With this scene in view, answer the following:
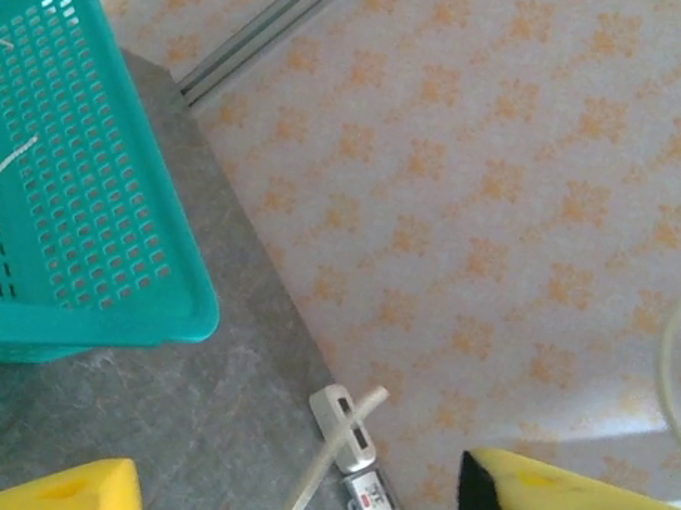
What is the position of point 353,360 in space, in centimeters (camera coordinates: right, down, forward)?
(1.6, 13.6, 75.6)

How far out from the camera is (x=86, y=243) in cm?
36.0

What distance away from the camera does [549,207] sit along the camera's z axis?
68.7cm

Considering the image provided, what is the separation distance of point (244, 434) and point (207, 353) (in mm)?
76

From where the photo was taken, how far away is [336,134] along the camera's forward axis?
771 millimetres

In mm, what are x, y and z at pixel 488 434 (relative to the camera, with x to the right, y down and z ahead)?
(174, 213, 701)

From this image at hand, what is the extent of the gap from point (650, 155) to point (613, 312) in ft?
0.576

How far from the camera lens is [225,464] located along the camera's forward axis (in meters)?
0.437

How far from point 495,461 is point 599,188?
25.67 inches

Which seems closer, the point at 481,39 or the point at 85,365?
the point at 85,365

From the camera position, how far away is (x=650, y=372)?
653mm

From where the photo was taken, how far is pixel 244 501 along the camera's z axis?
433 millimetres

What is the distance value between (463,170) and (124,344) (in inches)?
21.42

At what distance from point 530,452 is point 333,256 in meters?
0.332

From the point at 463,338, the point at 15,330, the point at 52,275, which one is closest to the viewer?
the point at 15,330

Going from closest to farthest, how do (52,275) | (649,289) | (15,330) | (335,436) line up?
(15,330) < (52,275) < (335,436) < (649,289)

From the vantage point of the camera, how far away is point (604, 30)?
26.47 inches

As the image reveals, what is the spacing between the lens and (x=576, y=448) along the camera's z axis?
672 millimetres

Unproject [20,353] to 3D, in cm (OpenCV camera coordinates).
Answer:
(-16.7, 5.1, 29.2)

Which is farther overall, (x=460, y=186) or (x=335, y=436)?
(x=460, y=186)

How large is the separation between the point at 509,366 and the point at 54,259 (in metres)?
0.523

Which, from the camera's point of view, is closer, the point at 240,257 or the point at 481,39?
the point at 240,257

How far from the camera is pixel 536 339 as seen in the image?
689 millimetres
